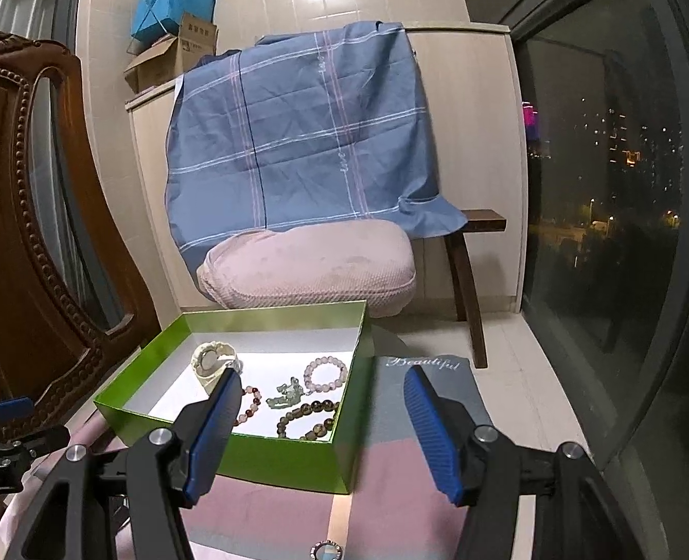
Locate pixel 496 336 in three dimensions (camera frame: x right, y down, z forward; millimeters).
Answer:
(559, 201, 1050)

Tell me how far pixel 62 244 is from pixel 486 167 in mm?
1854

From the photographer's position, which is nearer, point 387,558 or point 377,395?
point 387,558

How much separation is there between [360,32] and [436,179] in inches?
22.42

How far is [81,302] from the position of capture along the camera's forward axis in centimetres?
120.5

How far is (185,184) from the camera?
39.20 inches

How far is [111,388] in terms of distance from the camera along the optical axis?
0.27 meters

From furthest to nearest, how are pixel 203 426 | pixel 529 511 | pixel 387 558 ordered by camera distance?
pixel 529 511
pixel 387 558
pixel 203 426

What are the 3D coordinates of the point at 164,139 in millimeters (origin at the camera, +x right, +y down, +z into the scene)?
(-746, -602, 1083)

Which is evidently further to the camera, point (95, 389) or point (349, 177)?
point (349, 177)

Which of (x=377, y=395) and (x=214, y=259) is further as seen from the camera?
(x=214, y=259)

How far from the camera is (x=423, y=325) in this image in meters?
1.19

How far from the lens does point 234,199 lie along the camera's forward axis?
3.322 ft

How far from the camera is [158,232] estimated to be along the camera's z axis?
1.27 metres

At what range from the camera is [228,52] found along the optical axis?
1042 mm

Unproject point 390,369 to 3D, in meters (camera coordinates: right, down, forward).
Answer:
(0.053, 0.101, 0.346)

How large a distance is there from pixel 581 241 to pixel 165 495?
1.01m

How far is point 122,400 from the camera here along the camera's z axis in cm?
28.2

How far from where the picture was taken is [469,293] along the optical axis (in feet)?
2.91

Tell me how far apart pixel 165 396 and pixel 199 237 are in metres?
0.72

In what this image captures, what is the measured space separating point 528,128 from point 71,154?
1227 millimetres

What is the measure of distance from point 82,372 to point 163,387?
0.386 ft

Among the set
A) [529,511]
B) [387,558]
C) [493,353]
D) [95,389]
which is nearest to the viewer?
[387,558]
